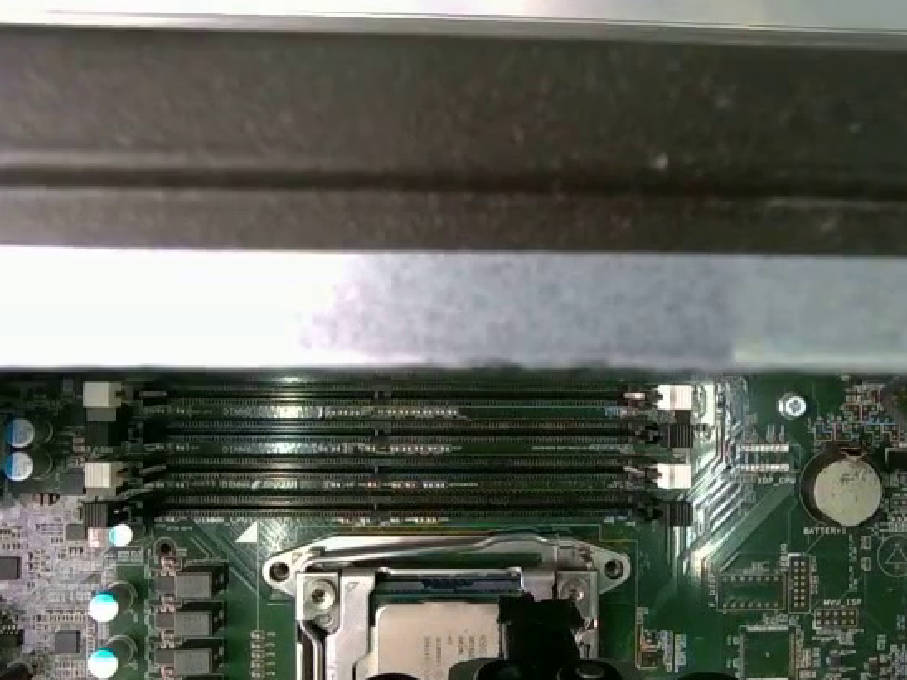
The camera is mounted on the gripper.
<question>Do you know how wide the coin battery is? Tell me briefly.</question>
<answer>0.023 m</answer>
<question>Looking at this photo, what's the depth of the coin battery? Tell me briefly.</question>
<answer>Depth: 0.184 m.</answer>
